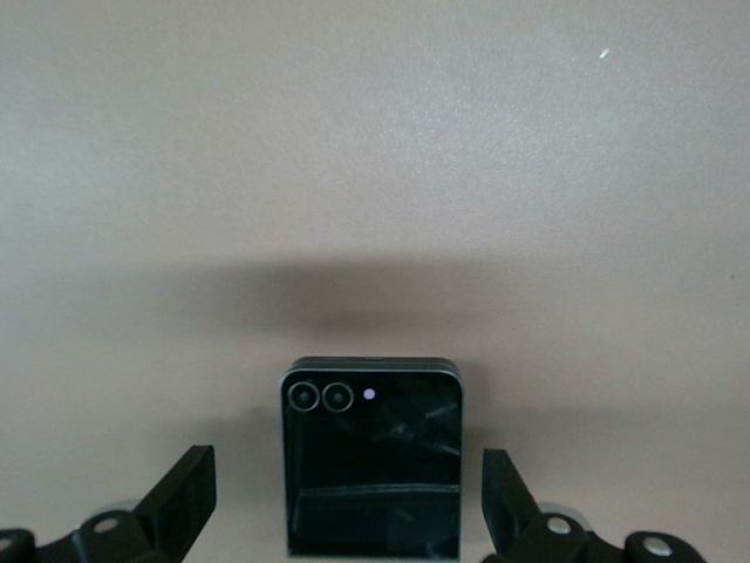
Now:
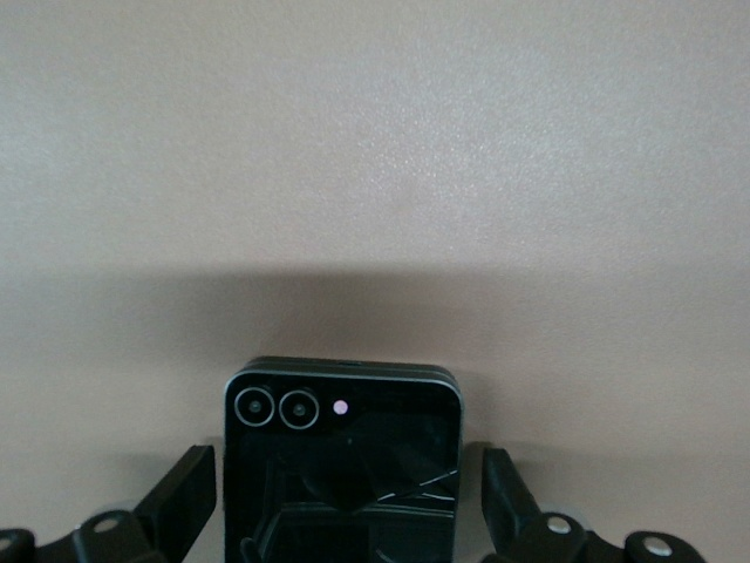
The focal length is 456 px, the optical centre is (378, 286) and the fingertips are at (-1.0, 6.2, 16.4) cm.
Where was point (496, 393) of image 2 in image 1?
[495, 370]
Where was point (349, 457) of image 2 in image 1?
[377, 433]
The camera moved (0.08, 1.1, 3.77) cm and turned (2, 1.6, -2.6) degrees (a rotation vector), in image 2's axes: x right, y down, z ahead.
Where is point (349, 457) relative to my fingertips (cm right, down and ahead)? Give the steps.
Same point in image 1: (377, 433)
Lens distortion: small
Without the rotation = (377, 433) rotated by (-2, -1.6, 2.6) degrees = (357, 450)
Disparity in x = 357 - 349 = 8 px, too small to triangulate
Depth ≈ 13.4 cm
Right of the camera = (x - centre x) · depth / focal length = (349 - 378) · 13.4 / 456 = -0.9 cm
Down from the camera = (y - centre y) · depth / focal length = (457 - 286) · 13.4 / 456 = 5.0 cm
Offset = (right, down, depth) - fingertips = (-0.9, 5.0, 13.4) - (-1.0, 6.2, 16.4) = (0.1, -1.2, -3.0) cm
Between the fingers? maybe
